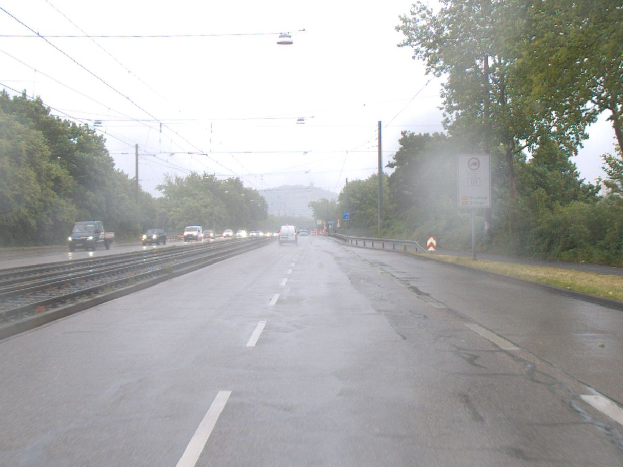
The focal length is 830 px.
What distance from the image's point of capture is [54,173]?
7472 centimetres

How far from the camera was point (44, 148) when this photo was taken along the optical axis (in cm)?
7557

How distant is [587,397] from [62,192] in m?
76.7

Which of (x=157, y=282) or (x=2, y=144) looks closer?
(x=157, y=282)

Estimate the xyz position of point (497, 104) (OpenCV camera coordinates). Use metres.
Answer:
(9.58, -6.32, 42.30)

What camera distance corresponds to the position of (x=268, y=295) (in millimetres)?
19194

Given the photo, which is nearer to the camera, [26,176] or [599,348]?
[599,348]

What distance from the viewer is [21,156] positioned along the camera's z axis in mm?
70785

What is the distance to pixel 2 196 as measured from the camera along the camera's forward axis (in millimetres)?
65905

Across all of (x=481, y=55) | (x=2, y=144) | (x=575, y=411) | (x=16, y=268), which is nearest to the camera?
(x=575, y=411)

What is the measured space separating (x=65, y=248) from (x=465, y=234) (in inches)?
1660

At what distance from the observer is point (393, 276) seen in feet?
89.5

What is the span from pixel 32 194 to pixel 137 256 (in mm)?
28863

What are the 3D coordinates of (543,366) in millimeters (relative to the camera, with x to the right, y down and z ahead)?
(2683, 1461, 9506)

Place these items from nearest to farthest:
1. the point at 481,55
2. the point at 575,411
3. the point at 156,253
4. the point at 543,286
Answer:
1. the point at 575,411
2. the point at 543,286
3. the point at 481,55
4. the point at 156,253

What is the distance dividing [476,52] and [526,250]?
10358 millimetres

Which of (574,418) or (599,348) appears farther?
(599,348)

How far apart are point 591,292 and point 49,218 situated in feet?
209

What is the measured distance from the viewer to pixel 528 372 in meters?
9.16

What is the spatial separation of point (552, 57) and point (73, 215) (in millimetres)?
59847

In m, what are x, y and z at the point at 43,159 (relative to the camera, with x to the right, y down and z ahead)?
(-23.96, -6.37, 74.93)

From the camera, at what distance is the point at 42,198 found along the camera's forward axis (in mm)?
72736

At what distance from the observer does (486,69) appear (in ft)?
145
